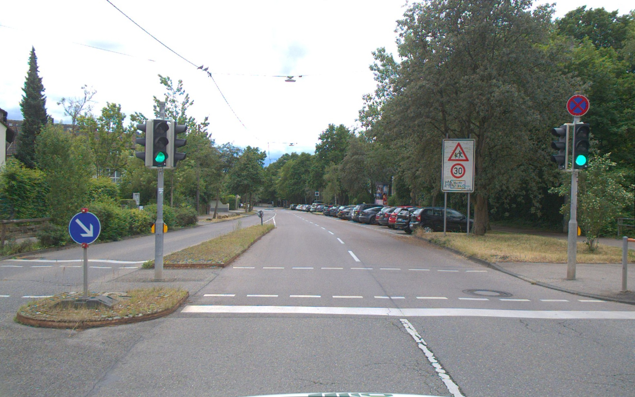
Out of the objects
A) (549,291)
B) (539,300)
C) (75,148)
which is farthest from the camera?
(75,148)

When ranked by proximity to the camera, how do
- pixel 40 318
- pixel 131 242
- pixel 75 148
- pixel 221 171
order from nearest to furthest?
pixel 40 318
pixel 75 148
pixel 131 242
pixel 221 171

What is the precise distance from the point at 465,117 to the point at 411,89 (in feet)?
15.9

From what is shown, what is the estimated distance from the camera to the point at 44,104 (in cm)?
5814

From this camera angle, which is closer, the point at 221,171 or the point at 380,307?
the point at 380,307

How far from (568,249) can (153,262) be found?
12.4 meters

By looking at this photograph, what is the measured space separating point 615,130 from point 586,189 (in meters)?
13.7

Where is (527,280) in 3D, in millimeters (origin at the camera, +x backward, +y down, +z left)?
(-11324, 1718, -4349)

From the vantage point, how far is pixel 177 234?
83.3 feet

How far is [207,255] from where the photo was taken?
13.9 m

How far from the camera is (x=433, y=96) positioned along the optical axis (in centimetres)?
2418

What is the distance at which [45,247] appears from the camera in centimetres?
1610

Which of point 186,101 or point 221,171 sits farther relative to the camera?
point 221,171

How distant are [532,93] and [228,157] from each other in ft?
106

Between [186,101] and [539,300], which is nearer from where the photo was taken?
[539,300]

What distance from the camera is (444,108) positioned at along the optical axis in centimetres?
2453

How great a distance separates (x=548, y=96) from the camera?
18.9 meters

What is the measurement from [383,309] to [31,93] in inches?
2370

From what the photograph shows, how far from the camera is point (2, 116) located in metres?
46.9

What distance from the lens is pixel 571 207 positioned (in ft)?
56.0

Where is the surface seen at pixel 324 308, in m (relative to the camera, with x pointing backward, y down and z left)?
(-7.76, 1.56, -0.02)

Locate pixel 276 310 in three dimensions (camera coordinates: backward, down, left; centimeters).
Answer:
(-746, 153, 64)

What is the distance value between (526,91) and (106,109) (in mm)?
37765
